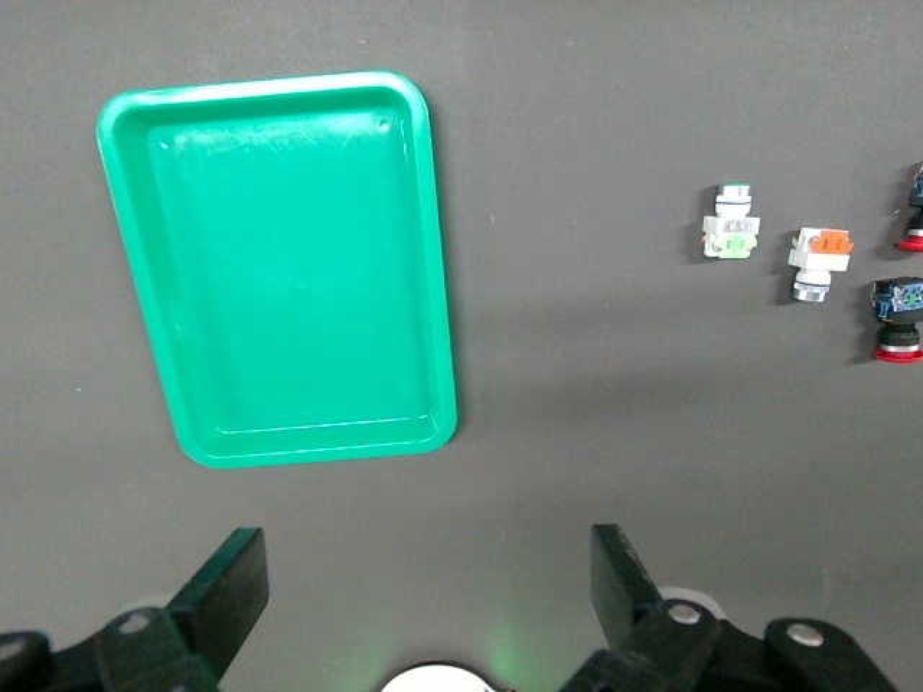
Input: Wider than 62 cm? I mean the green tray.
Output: no
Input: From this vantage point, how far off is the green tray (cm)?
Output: 50.3 cm
